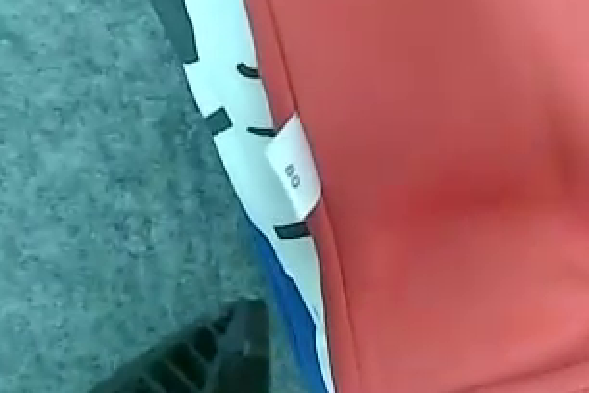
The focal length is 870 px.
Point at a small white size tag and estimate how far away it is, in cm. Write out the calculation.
Position in the image: (287, 155)
Edge pixels: (280, 130), (310, 211)
Size in the image = sqrt((310 - 280)^2 + (211 - 130)^2) = 86 px
True size: about 1.8 cm
Depth = focal length * true size / size in the image = 870 * 1.8 / 86 = 18.2 cm
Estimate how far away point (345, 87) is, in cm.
17.6
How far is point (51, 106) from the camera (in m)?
0.23
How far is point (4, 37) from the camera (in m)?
0.23
